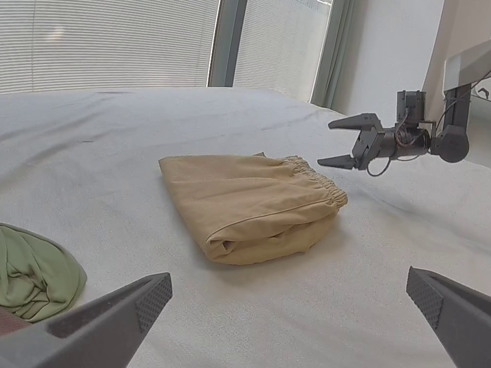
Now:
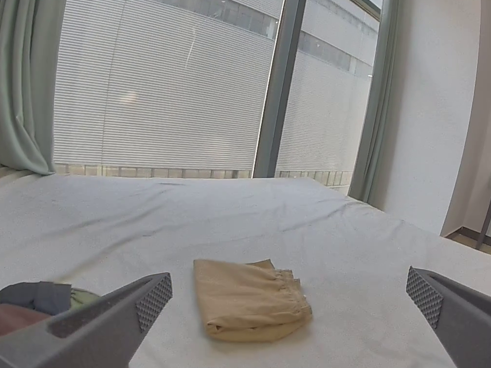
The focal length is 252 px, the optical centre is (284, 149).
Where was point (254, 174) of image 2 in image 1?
[210, 86]
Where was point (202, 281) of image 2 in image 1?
[180, 182]
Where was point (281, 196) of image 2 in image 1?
[246, 102]
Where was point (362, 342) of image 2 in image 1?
[407, 239]
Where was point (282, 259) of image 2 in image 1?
[276, 153]
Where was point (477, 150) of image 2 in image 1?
[438, 70]
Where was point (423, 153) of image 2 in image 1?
[387, 68]
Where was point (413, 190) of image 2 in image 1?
[376, 106]
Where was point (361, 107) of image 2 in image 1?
[323, 18]
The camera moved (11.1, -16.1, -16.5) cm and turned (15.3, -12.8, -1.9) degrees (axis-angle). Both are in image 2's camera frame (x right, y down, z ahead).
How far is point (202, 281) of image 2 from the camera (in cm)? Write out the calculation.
Same point in image 1: (180, 182)
Lens distortion: too large to triangulate
Depth by eye ~ 51.6 cm
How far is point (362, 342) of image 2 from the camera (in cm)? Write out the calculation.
Same point in image 1: (407, 239)
Lens distortion: too large to triangulate
Depth by eye ~ 44.5 cm
